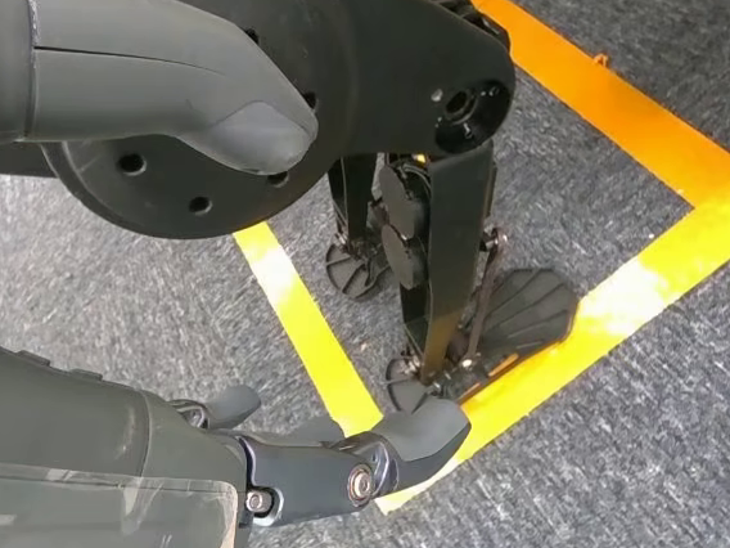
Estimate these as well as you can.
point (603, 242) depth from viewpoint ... 62 centimeters
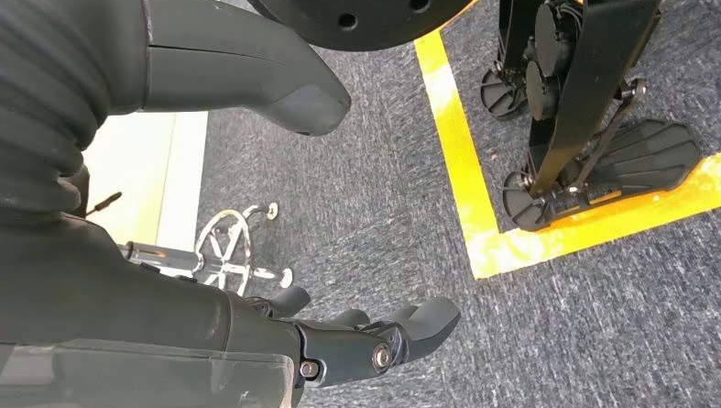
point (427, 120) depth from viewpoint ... 79 centimeters
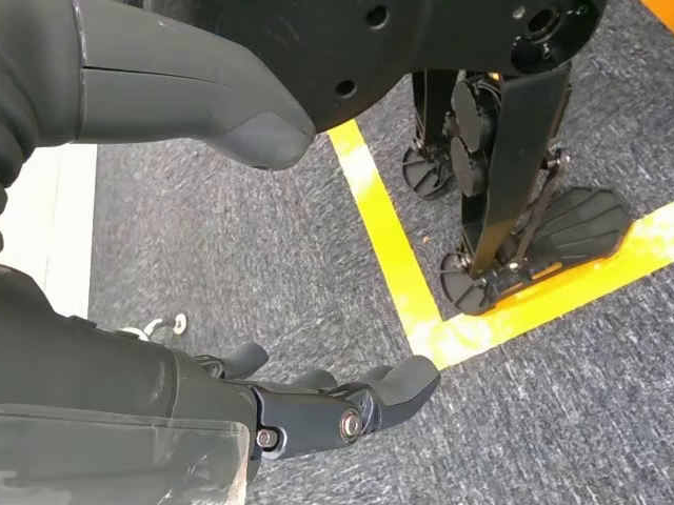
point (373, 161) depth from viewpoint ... 82 centimeters
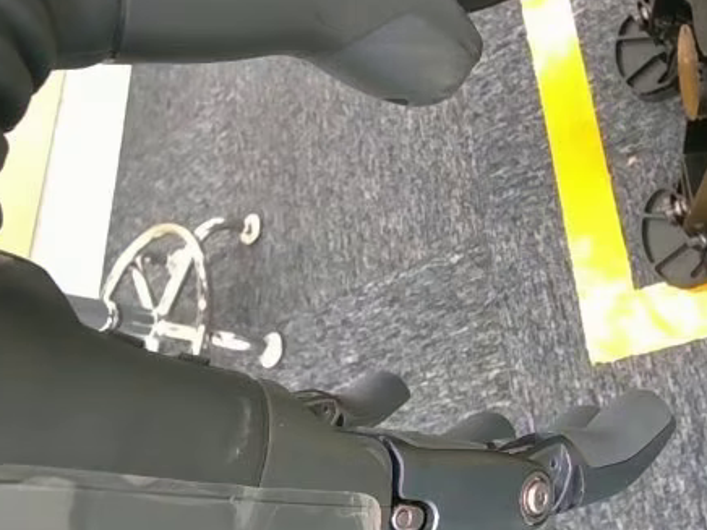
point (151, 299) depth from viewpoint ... 128 centimeters
